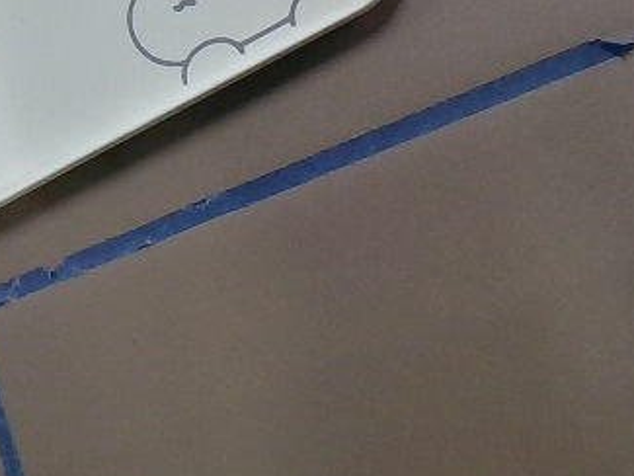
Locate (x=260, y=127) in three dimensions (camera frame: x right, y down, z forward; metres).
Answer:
(-0.024, -0.048, 0.390)

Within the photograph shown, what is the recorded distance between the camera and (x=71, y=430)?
417 mm

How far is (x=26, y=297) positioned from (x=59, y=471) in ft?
0.264

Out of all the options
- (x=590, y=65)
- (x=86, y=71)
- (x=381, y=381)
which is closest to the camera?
(x=590, y=65)

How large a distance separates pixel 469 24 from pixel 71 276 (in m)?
0.209

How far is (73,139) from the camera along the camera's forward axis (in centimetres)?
41.4

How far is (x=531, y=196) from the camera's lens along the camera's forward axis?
35.9 cm

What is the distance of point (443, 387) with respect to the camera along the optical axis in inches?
14.54

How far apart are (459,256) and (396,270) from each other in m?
0.027

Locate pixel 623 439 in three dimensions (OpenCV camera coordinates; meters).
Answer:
(0.120, 0.079, 0.350)

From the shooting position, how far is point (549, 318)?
0.357m

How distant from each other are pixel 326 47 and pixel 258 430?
0.546 ft

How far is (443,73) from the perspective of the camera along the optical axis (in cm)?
36.8

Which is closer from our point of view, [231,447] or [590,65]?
[590,65]

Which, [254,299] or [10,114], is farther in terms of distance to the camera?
[10,114]

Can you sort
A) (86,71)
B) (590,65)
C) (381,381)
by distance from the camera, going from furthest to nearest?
(86,71), (381,381), (590,65)

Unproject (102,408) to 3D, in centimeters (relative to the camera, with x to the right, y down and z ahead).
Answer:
(-9.6, 7.7, 41.2)

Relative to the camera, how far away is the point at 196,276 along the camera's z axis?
15.72 inches

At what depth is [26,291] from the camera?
423 millimetres

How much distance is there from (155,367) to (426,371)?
12.1cm

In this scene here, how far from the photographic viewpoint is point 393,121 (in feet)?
1.227

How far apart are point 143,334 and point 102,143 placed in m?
0.086

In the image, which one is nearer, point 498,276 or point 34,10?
point 498,276
